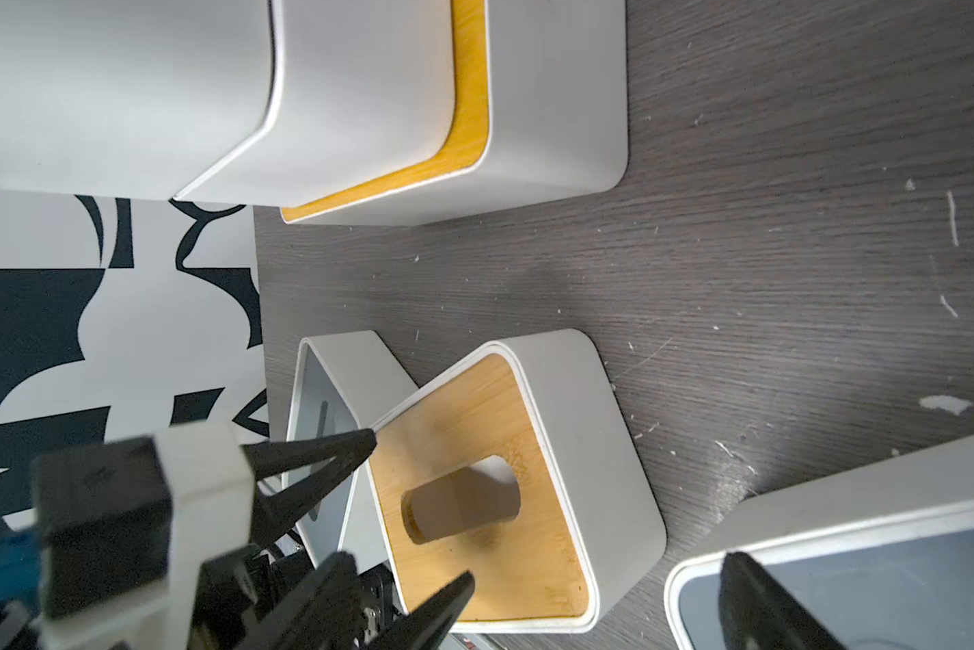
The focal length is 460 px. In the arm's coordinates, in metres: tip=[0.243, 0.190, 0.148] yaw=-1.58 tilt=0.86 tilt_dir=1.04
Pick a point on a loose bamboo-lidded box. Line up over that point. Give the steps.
Loose bamboo-lidded box: pixel (479, 538)
Going straight down, the gripper lands at: (779, 423)
Gap right in the picture ≈ -0.118 m
Gap up in the picture ≈ -0.068 m
Picture right, in the arm's axes = (cos(yaw), sin(yaw)) = (cos(-1.58), sin(-1.58)) = (-0.009, -1.000)
Picture up, in the arm's axes = (-sin(yaw), cos(yaw)) = (1.000, -0.009)
Move = gap right × picture right + gap up × picture up = -0.118 × (-0.009, -1.000) + (-0.068) × (1.000, -0.009) = (-0.067, 0.119) m
Target = tip + move = (0.243, 0.190) + (-0.067, 0.119) = (0.176, 0.309) m
Length of the move = √((-0.067)² + 0.119²) = 0.137 m
Lined up before moving (within 0.02 m)? 0.137 ≥ 0.02, so no
